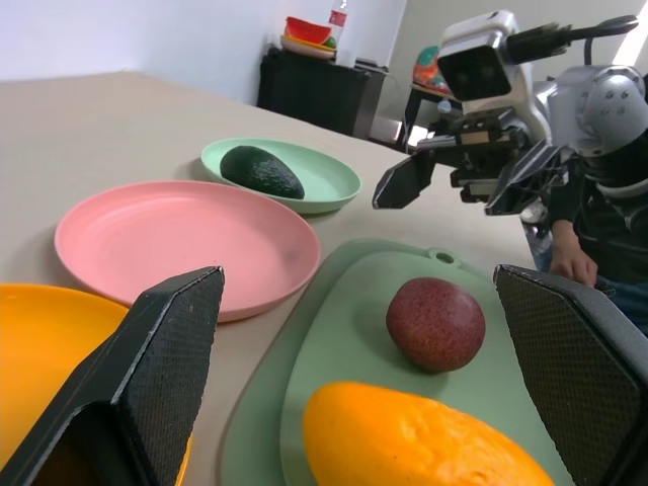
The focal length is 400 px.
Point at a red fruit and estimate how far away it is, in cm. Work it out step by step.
Location: (435, 319)
Endpoints: (396, 293), (476, 353)
Span in the image = sqrt((476 - 396)**2 + (353 - 293)**2) = 100 px
Physical span ~ 6.0 cm
Distance from the camera = focal length * physical span / span in the image = 400 * 6.0 / 100 = 24.0 cm
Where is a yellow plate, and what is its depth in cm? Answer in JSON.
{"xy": [53, 326], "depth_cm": 21.6}
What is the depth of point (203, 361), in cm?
8.8
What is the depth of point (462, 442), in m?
0.146
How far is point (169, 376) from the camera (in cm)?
6.9
